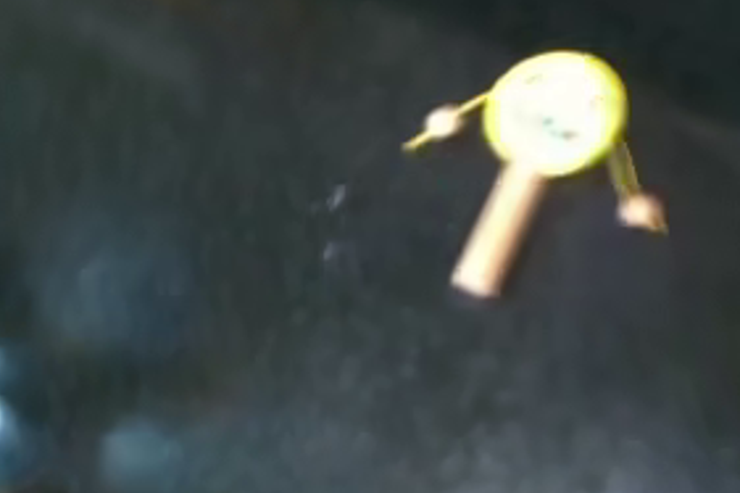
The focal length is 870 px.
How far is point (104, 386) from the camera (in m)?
0.36
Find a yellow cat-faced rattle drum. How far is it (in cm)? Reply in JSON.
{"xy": [556, 106], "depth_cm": 34.9}
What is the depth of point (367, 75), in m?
0.37
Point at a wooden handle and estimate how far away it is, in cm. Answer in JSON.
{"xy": [514, 196], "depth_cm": 34.0}
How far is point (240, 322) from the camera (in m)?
0.36
